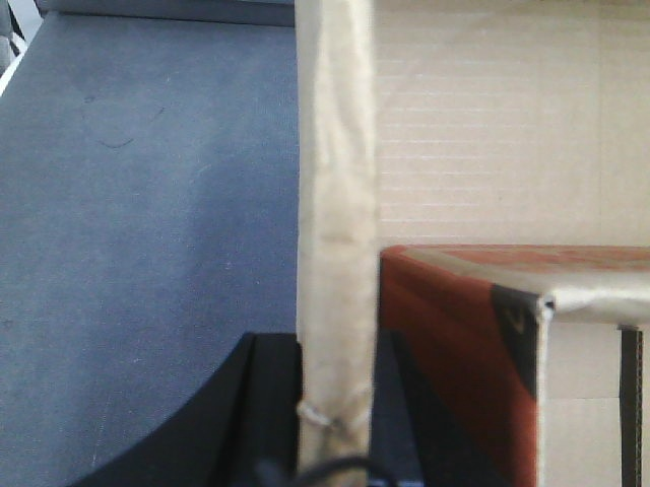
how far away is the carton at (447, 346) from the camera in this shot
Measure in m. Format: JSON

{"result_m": 0.142}

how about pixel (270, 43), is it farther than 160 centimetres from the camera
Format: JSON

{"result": false}

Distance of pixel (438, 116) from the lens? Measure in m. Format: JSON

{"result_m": 0.270}

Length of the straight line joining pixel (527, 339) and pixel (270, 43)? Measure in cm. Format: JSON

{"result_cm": 74.4}

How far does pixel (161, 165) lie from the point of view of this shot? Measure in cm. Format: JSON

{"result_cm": 64.4}

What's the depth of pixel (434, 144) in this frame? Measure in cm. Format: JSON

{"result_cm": 27.0}

